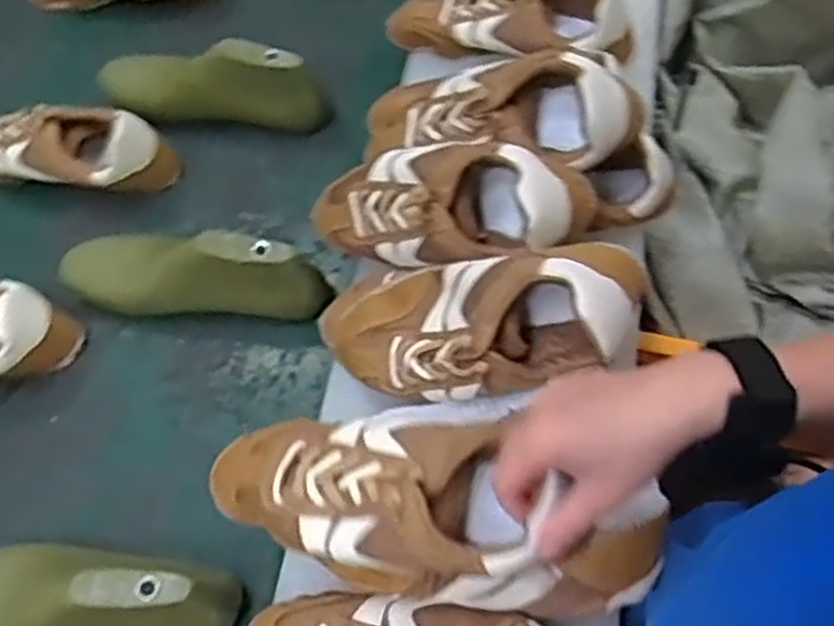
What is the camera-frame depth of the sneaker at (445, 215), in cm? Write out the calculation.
Opposite edges: (311, 219), (590, 185)
True span across the view ≈ 21.8 cm
Span in pixels = √((590 − 311)² + (219 − 185)²) = 281 px
Focal length ≈ 810 px
Distance from the camera = focal length × true span / span in pixels = 810 × 21.8 / 281 = 62.8 cm
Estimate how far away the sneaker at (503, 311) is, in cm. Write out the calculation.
Opposite edges: (320, 334), (648, 287)
True span across the view ≈ 24.1 cm
Span in pixels = √((648 − 320)² + (334 − 287)²) = 331 px
Distance from the camera = focal length × true span / span in pixels = 810 × 24.1 / 331 = 59.0 cm
